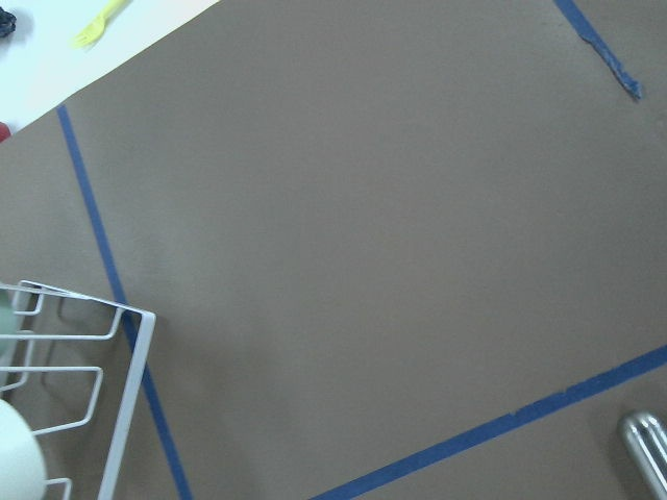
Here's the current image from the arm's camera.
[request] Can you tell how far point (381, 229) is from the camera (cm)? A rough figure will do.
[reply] Maybe 34 centimeters.
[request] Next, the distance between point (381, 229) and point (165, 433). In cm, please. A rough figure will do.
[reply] Best guess: 22 centimeters.
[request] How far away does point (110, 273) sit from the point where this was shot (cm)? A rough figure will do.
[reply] Looks like 40 centimeters.
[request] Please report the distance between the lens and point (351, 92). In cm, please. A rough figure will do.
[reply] It's about 37 centimeters away.
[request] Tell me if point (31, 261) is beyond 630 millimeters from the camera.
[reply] no
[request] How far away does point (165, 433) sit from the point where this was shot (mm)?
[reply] 358 millimeters or so.
